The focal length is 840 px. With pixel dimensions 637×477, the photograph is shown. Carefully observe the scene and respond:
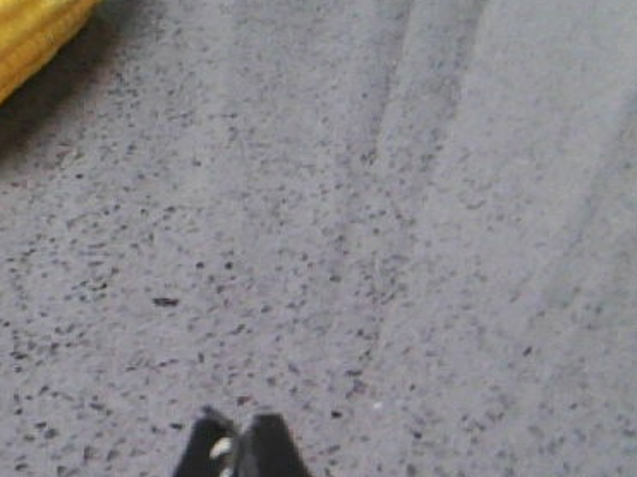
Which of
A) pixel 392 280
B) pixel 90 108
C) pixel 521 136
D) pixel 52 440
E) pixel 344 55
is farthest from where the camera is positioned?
pixel 344 55

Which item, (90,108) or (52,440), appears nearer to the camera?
(52,440)

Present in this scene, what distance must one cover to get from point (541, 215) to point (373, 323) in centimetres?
8.6

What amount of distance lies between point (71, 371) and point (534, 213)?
0.514ft

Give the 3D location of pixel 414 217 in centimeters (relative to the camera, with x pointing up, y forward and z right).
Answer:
(0.6, 25.6, 2.9)

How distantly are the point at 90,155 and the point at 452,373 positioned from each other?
4.92 inches

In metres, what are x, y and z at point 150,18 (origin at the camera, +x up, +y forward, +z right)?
(0.091, 0.343, -0.069)

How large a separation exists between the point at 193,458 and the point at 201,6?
0.29 metres

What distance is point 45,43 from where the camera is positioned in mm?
256

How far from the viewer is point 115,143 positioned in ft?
0.85

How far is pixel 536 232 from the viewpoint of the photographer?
0.26 meters

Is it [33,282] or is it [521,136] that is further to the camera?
[521,136]

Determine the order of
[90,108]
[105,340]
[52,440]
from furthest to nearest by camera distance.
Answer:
[90,108] → [105,340] → [52,440]

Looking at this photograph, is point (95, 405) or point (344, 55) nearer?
point (95, 405)

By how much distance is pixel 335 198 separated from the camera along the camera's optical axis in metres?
0.26

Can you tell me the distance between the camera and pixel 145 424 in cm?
17.2

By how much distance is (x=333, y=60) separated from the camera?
1.117 feet

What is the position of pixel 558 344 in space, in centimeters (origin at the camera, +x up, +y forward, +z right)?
(-2.7, 22.1, 6.1)

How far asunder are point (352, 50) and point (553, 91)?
83 mm

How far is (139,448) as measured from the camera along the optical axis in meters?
0.17

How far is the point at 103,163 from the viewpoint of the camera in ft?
0.81

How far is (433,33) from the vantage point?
0.39m

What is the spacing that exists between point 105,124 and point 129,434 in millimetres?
128
